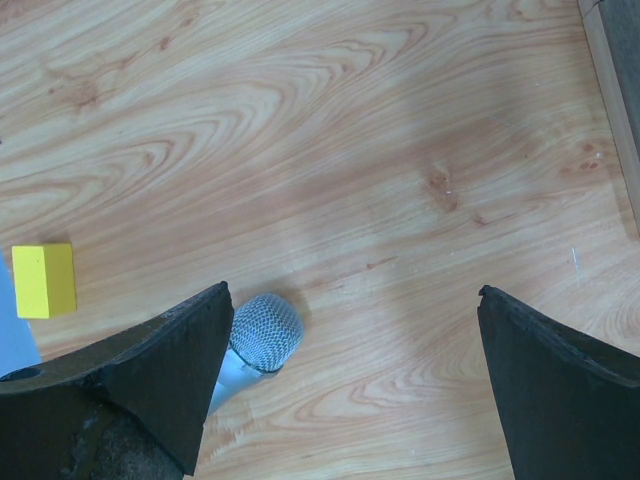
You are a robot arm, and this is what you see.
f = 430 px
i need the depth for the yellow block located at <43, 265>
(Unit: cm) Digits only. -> 29.1
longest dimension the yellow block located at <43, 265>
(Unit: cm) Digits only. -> 5.0
